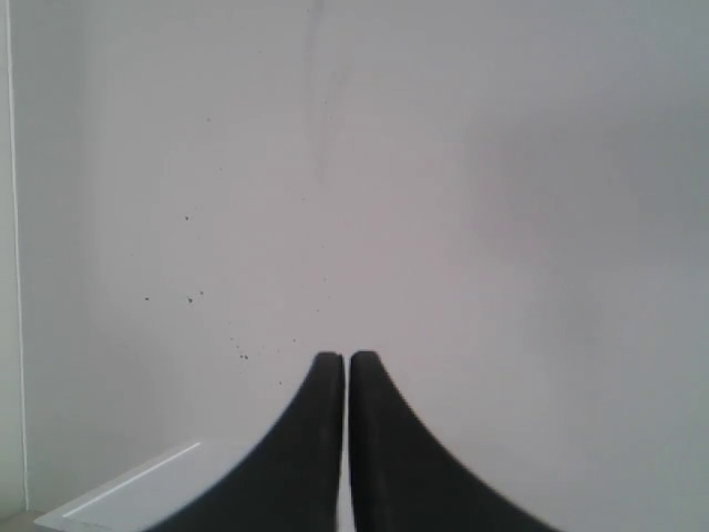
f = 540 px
**depth of the plain wall at (443, 167)
I need it in cm.**
68.1

**depth of the surface at (206, 437)
I need it in cm.**
82.9

**depth of the surface at (431, 484)
I need it in cm.**
6.9

**depth of the surface at (453, 503)
I need it in cm.**
6.5

